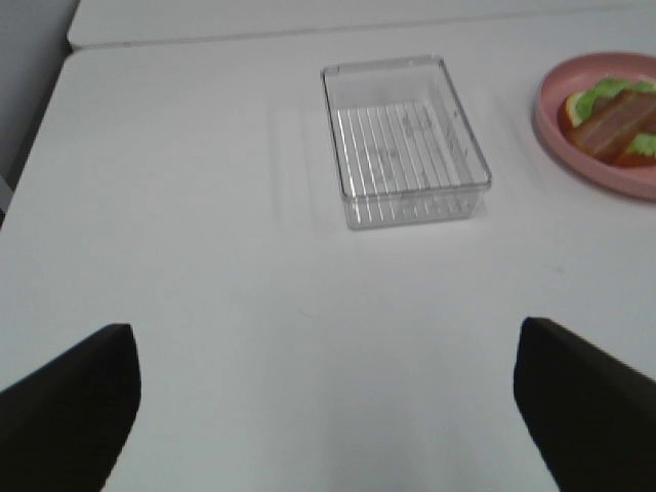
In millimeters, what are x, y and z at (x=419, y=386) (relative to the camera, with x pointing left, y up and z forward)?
(-70, -122, 380)

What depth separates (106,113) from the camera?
1.934 ft

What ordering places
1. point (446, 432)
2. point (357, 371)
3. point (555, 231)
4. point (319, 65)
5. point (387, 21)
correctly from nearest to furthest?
1. point (446, 432)
2. point (357, 371)
3. point (555, 231)
4. point (319, 65)
5. point (387, 21)

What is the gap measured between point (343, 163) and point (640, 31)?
447 millimetres

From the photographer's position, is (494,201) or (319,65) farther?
(319,65)

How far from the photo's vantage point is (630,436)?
0.265 ft

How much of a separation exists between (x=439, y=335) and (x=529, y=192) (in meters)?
0.187

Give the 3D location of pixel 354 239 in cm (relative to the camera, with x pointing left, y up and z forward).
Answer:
(-2.6, -1.5, 46.9)

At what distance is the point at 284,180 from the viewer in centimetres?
51.7

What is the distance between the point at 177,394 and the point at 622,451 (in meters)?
0.351

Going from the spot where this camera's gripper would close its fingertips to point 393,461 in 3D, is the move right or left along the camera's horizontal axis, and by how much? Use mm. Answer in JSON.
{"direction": "right", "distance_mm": 46}

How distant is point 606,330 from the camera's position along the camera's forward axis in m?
0.406

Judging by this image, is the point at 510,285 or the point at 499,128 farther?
the point at 499,128

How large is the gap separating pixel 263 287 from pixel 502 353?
202 millimetres

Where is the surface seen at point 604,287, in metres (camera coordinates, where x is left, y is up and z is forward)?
(-0.235, -0.054, 0.431)

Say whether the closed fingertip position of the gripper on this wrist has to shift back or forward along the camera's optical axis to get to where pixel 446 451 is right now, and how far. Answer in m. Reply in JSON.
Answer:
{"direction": "forward", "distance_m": 0.230}

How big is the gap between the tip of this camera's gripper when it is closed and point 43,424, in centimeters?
6.0

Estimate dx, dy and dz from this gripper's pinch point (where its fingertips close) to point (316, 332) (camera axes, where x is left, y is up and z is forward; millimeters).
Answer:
(8, -57, 290)

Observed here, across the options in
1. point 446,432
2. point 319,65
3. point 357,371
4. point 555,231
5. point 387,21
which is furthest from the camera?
point 387,21

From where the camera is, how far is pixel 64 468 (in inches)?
3.49

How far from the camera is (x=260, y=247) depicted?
0.466 metres

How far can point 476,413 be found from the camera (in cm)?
36.7

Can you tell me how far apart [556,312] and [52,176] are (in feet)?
1.634

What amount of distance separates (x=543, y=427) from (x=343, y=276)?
33.7 cm

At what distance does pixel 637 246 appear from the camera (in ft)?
1.496

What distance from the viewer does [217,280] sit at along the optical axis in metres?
0.445

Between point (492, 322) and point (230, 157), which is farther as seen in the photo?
point (230, 157)
